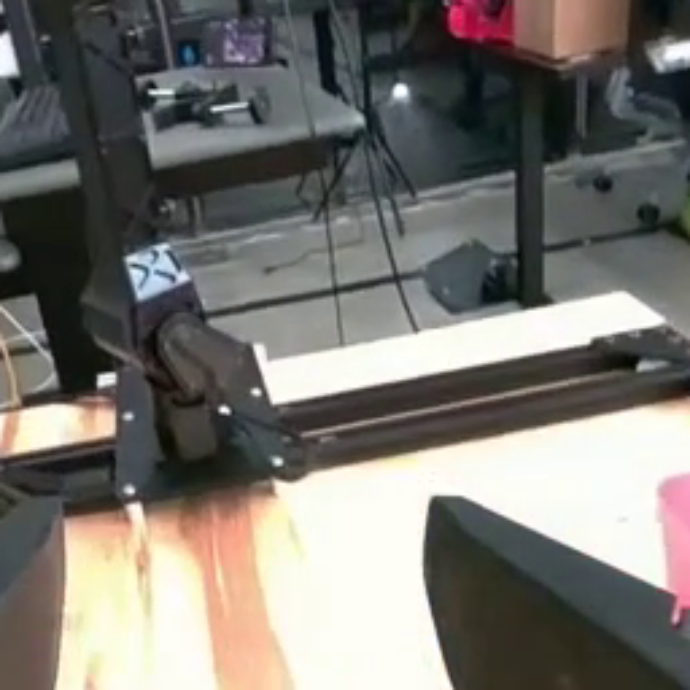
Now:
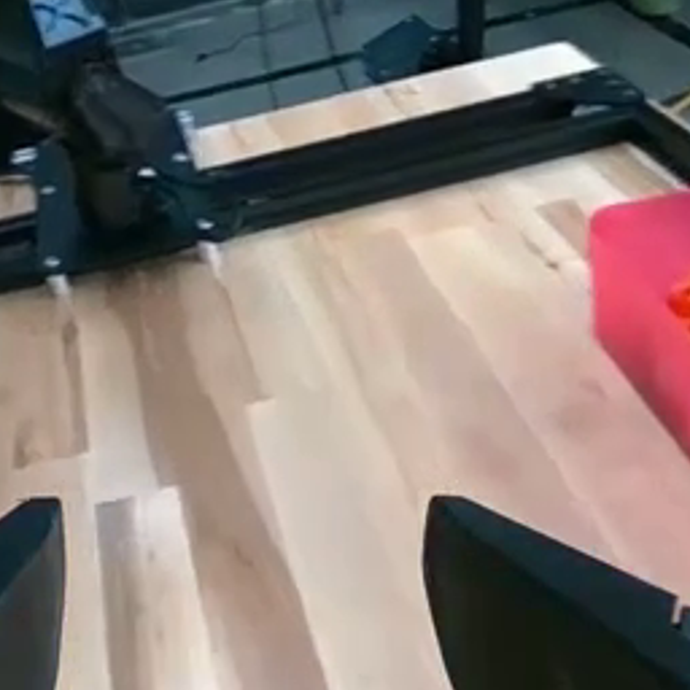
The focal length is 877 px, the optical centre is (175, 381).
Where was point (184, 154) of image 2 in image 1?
[259, 389]
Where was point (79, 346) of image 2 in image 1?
[151, 575]
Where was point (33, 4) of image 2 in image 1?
[128, 263]
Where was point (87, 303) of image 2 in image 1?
[161, 531]
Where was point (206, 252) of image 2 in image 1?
[278, 487]
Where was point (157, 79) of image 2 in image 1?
[227, 288]
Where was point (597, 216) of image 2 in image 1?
[664, 484]
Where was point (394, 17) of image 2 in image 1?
[455, 240]
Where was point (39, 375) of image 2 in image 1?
[111, 603]
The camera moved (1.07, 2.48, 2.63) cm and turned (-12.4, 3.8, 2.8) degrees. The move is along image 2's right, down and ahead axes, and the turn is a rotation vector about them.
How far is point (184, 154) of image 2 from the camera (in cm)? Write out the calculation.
Same point in image 1: (259, 389)
Lens distortion: small
With the camera's turn undone = (259, 389) rotated by (12.4, -3.8, -2.8) degrees = (197, 194)
Shift in y = 194 - 154 = 40 px
Pixels from centre = 194 - 381 = -187 px
Depth = (focal length * move down - pixels from centre * move ahead) / shift = (877 * 2.48 - (-187) * 2.63) / 40 = (2174.96 - (-491.81)) / 40 = 2666.77 / 40 = 66.7 cm
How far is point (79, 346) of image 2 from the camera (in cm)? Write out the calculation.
Same point in image 1: (151, 575)
Lens distortion: small
With the camera's turn undone = (151, 575) rotated by (12.4, -3.8, -2.8) degrees = (98, 385)
Shift in y = 385 - 346 = 39 px
Pixels from centre = 385 - 381 = 4 px
Depth = (focal length * move down - pixels from centre * move ahead) / shift = (877 * 2.48 - 4 * 2.63) / 39 = (2174.96 - 10.52) / 39 = 2164.44 / 39 = 55.5 cm
